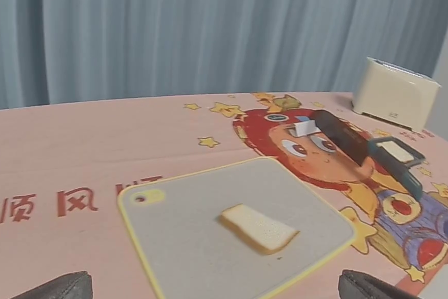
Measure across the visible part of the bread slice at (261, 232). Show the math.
Physical size ≈ 8.0 cm
Edge pixels: (221, 214), (286, 244)
Size in pixels = √((286 - 221)² + (244 - 214)²) = 72 px
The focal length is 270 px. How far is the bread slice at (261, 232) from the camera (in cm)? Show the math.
Distance from the camera = focal length × physical size / size in pixels = 270 × 8.0 / 72 = 30.0 cm
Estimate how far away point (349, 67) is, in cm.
160.5
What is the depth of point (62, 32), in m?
0.849
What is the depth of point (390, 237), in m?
0.305
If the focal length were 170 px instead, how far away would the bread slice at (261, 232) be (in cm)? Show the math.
Distance from the camera = focal length × physical size / size in pixels = 170 × 8.0 / 72 = 18.9 cm
